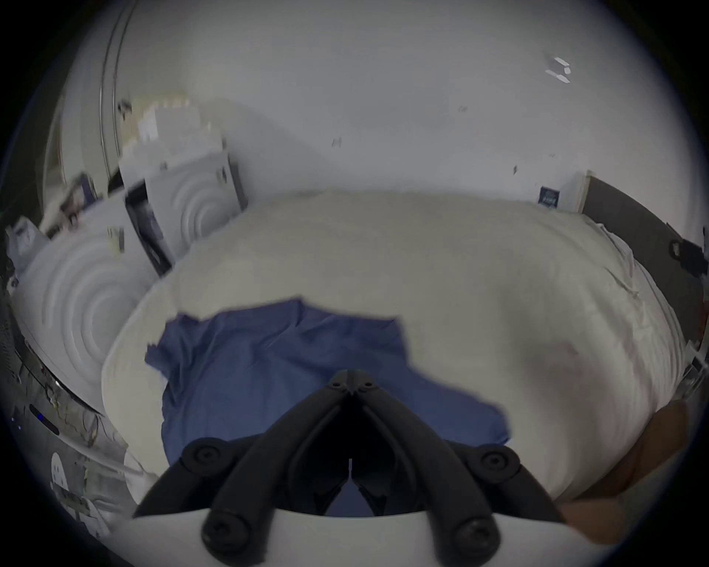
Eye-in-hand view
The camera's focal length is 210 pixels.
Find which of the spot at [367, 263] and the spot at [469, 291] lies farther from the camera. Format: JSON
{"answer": "spot at [367, 263]"}
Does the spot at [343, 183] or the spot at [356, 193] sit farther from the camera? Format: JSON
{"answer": "spot at [343, 183]"}
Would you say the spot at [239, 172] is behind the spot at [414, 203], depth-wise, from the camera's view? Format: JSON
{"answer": true}
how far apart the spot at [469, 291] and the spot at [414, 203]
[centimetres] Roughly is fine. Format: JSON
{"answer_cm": 46}
